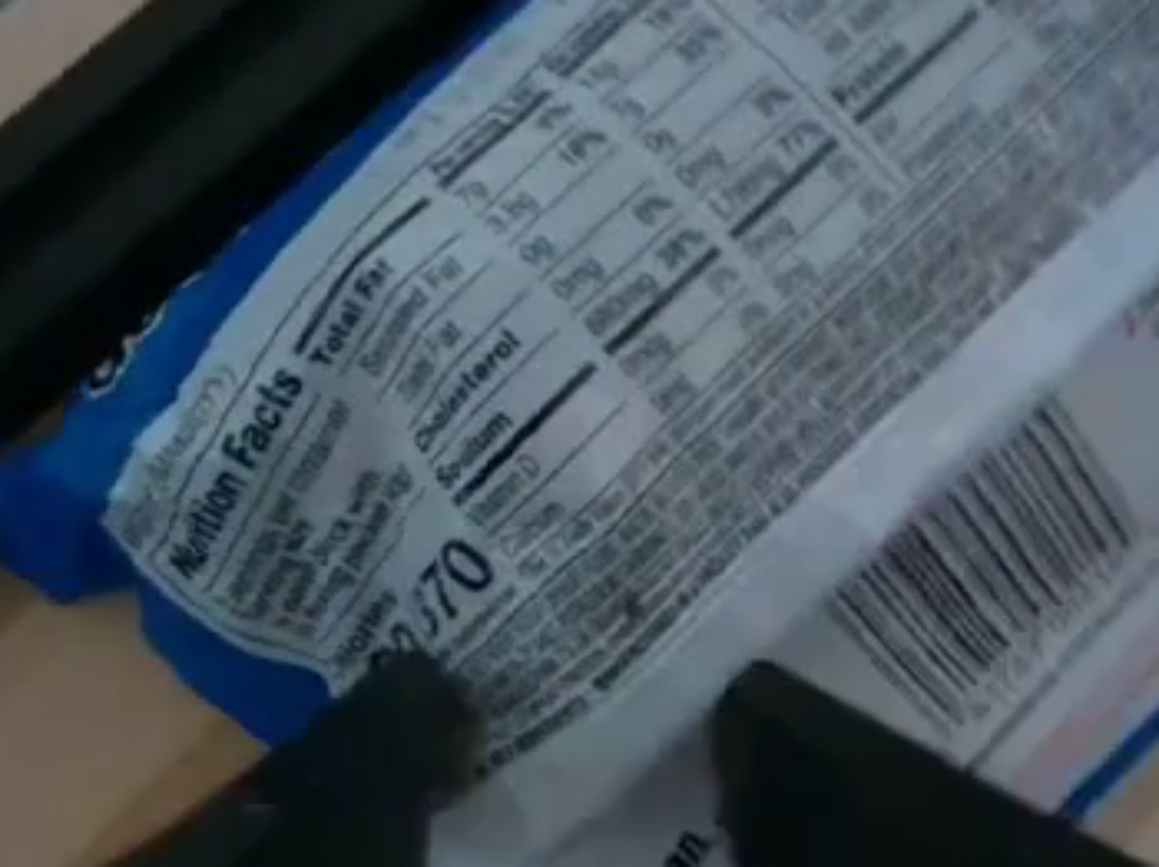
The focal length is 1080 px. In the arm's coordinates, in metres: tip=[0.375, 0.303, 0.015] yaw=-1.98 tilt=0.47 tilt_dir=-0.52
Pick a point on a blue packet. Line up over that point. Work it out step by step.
Blue packet: pixel (756, 382)
Going straight down, the gripper lands at: (593, 710)
Error right in the picture ≈ 0.010 m
Error up in the picture ≈ 0.028 m
Picture right, in the arm's axes = (cos(yaw), sin(yaw)) = (cos(-1.98), sin(-1.98)) = (-0.398, -0.917)
Picture up, in the arm's axes = (-sin(yaw), cos(yaw)) = (0.917, -0.398)
Move = error right × picture right + error up × picture up = 0.010 × (-0.398, -0.917) + 0.028 × (0.917, -0.398) = (0.022, -0.020) m
Goal = tip + move = (0.375, 0.303) + (0.022, -0.020) = (0.397, 0.283) m
Distance to move = √(0.022² + (-0.020)²) = 0.030 m
Already lined up (within 0.02 m)? 0.030 ≥ 0.02, so no
